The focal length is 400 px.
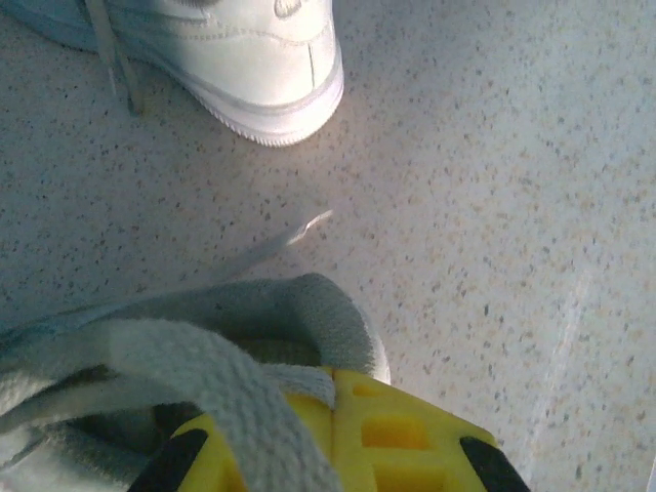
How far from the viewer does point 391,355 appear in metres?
0.209

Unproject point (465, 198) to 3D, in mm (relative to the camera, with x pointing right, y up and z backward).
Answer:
(79, 27, -229)

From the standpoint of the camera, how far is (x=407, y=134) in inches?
9.50

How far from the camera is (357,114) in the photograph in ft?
0.809

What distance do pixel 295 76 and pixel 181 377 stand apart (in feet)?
0.534

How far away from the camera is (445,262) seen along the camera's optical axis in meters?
0.220

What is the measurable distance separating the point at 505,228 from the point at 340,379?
0.175m

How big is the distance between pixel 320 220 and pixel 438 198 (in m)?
0.069

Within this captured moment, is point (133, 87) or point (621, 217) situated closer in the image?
point (621, 217)

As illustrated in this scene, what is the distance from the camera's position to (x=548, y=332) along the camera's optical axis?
0.208 metres

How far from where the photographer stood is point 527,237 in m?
0.222

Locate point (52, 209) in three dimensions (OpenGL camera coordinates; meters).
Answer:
(-0.167, 0.022, -0.239)

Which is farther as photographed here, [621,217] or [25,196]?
[25,196]

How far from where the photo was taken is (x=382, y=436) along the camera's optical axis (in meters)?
0.072

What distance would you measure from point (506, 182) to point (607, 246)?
0.209 ft

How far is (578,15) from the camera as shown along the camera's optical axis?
257 mm

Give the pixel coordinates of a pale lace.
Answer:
[205, 359]

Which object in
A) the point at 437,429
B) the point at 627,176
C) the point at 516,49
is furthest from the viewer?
the point at 516,49
